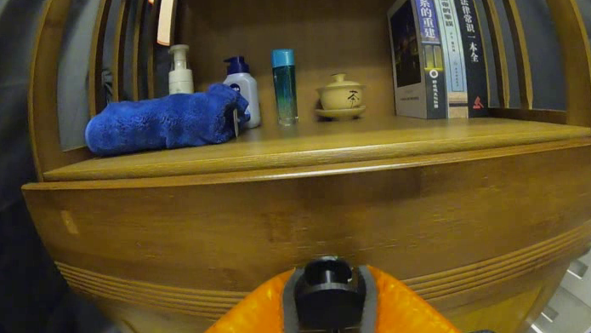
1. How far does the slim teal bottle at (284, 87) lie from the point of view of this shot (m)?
0.448
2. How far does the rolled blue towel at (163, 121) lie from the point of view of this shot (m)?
0.252
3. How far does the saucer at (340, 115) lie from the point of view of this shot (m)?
0.445
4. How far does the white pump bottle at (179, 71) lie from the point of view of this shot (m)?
0.441
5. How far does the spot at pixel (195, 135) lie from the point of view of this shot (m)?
0.265
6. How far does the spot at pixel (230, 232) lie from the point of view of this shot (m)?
0.162
